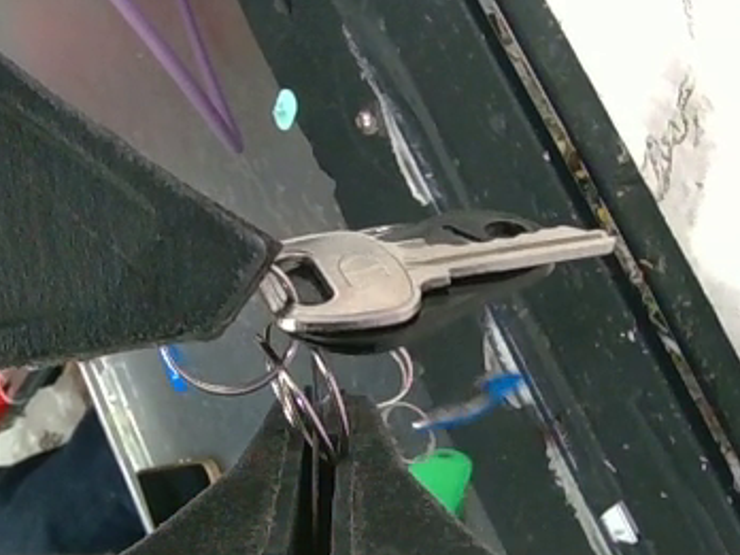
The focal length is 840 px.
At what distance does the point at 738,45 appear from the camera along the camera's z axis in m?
0.25

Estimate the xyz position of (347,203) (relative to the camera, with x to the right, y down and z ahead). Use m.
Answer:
(-0.011, -0.037, 0.414)

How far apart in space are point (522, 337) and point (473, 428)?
0.06 metres

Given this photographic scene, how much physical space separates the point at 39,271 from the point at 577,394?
27.8 cm

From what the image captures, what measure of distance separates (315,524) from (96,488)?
73.2 cm

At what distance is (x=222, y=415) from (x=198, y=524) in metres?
0.51

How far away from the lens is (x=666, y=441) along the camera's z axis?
0.31 meters

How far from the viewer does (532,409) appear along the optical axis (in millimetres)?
352

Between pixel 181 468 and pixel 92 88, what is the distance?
0.963ft

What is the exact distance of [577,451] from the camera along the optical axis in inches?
13.46

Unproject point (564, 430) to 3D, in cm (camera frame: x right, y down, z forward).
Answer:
(8.1, 6.3, 34.4)

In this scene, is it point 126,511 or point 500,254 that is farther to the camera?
point 126,511

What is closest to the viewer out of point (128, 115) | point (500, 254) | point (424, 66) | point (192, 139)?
point (500, 254)

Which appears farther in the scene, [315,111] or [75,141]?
[315,111]

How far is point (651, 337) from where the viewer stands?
12.00 inches

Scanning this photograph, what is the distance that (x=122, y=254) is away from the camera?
9.1 centimetres

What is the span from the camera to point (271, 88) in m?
0.44

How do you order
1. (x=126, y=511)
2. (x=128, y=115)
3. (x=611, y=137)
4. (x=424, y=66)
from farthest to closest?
1. (x=126, y=511)
2. (x=128, y=115)
3. (x=424, y=66)
4. (x=611, y=137)

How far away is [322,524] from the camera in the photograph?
0.300 feet

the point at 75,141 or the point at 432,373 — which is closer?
the point at 75,141

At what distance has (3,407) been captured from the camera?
938mm

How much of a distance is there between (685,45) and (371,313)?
0.626ft

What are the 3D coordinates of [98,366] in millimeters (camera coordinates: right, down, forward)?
(-245, 81, 751)
